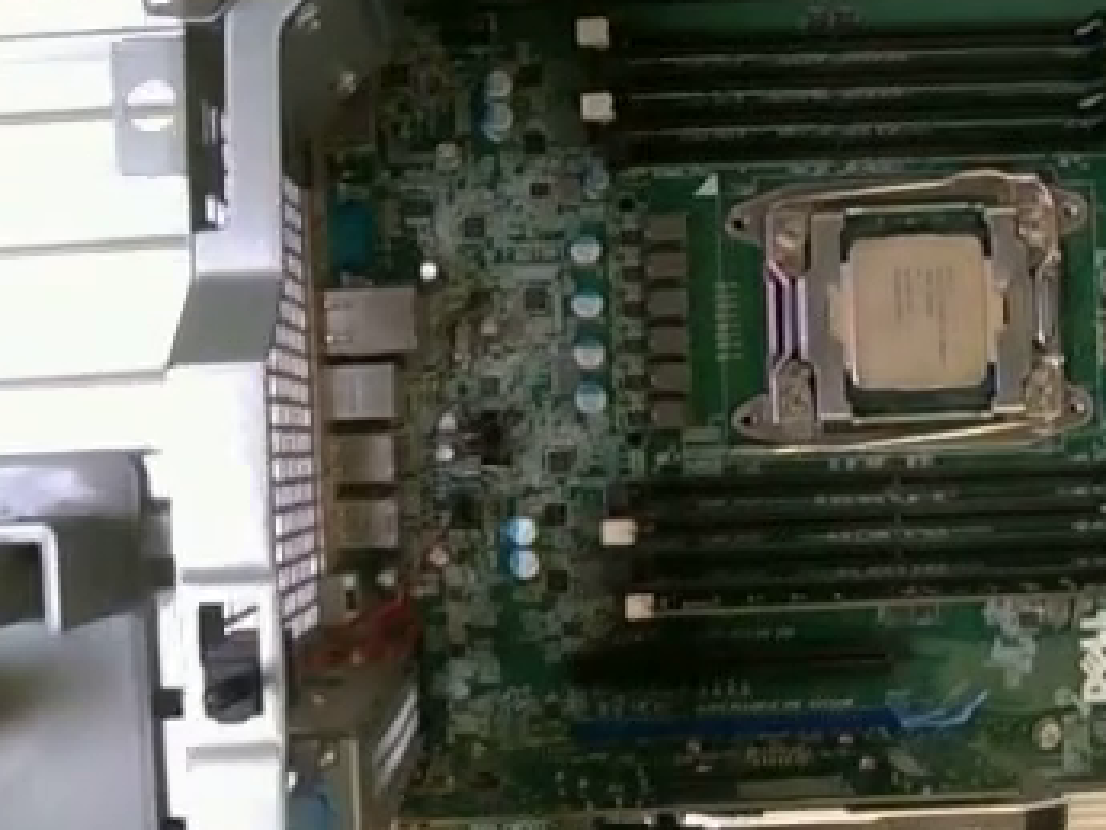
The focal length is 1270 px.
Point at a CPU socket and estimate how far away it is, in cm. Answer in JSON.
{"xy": [912, 290], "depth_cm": 35.1}
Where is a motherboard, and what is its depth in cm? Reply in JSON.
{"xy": [873, 402], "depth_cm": 35.5}
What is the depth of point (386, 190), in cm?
35.8
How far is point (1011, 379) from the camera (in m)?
0.353
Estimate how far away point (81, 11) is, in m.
0.374
